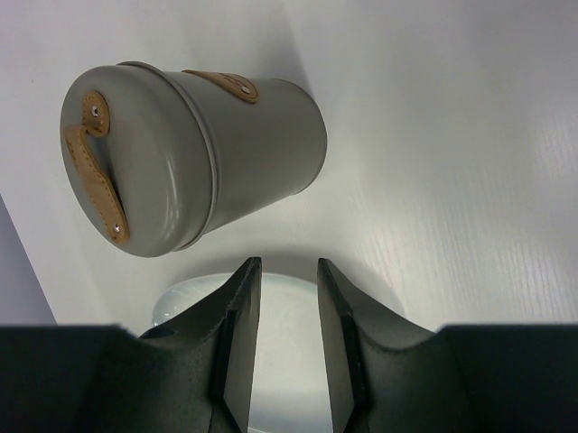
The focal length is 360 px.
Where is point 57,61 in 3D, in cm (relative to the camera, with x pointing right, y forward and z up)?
(-30.1, 44.8, 20.3)

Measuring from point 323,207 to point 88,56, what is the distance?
342mm

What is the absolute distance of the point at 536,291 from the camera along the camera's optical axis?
24.7 cm

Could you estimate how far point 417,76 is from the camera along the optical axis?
24.6cm

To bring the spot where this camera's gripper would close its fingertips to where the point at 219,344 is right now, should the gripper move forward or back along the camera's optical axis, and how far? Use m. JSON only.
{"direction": "back", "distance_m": 0.080}

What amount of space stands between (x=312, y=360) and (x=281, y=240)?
130mm

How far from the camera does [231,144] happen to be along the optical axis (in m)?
0.189

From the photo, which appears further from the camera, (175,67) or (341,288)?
(175,67)

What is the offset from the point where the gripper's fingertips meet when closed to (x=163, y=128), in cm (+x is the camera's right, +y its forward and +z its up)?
(-5.8, 1.3, 6.2)

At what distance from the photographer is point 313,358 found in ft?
1.190

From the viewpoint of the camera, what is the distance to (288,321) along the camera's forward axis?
365 millimetres

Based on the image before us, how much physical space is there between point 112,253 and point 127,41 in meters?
0.288

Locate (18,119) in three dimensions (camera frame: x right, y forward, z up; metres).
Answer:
(-0.422, 0.538, 0.155)

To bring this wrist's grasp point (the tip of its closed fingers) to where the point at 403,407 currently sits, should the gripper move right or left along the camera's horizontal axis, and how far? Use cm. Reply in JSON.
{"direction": "right", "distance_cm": 1.7}

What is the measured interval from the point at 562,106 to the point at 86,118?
0.889ft

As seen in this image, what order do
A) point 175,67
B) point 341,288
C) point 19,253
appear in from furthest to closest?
1. point 19,253
2. point 175,67
3. point 341,288

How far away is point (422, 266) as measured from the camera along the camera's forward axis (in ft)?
0.931

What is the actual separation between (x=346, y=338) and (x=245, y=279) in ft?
0.163

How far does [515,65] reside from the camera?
0.712ft

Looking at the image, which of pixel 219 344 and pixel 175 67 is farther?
pixel 175 67

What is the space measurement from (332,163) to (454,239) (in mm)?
113

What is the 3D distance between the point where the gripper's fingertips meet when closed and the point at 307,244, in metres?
0.186

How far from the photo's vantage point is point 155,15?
0.347m

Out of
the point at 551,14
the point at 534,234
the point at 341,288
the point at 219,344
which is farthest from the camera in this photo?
the point at 534,234

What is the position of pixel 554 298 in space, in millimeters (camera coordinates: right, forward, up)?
(182, 242, -54)

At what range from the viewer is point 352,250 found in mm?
312

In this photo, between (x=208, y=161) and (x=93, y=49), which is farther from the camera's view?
(x=93, y=49)
